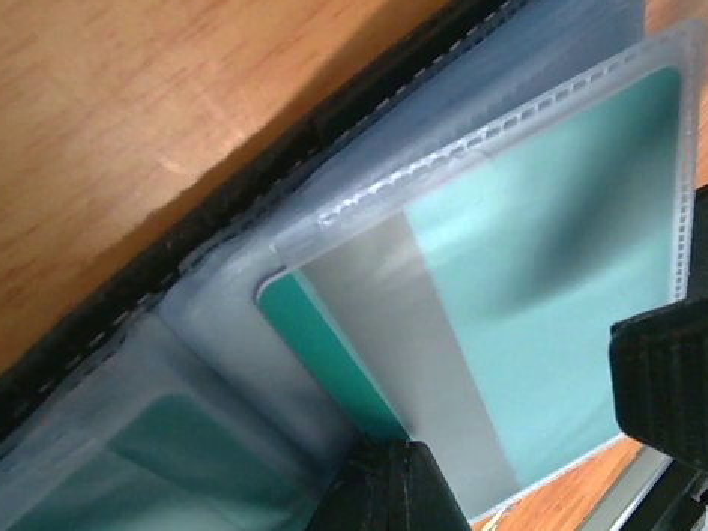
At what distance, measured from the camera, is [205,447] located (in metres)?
0.070

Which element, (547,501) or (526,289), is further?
(547,501)

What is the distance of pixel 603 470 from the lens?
19.9 cm

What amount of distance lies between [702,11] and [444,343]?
82 mm

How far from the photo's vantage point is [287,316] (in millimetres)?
67

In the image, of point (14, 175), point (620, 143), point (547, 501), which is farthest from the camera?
point (547, 501)

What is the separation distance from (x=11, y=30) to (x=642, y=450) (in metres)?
0.243

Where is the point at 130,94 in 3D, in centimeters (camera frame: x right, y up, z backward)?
(-2.0, 1.5, -5.3)

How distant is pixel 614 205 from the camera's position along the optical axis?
77mm

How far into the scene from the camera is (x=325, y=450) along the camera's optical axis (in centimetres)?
8.6

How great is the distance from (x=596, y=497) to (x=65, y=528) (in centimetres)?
19.7

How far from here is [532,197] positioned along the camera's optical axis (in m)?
0.072

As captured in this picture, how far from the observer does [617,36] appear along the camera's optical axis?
7.3 centimetres

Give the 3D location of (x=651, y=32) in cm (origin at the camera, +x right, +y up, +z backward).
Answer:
(5.2, 4.0, -9.9)

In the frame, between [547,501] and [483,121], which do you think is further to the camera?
[547,501]

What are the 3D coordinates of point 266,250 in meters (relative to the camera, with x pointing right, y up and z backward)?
(-0.009, 0.002, -0.062)

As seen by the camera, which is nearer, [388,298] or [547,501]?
[388,298]

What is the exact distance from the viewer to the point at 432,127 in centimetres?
6.4

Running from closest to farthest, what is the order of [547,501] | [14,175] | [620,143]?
1. [14,175]
2. [620,143]
3. [547,501]

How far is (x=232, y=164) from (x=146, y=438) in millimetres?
31

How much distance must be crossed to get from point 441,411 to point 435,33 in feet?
0.182

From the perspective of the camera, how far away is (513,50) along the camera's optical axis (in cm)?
6.8

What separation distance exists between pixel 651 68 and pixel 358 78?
3.3 cm
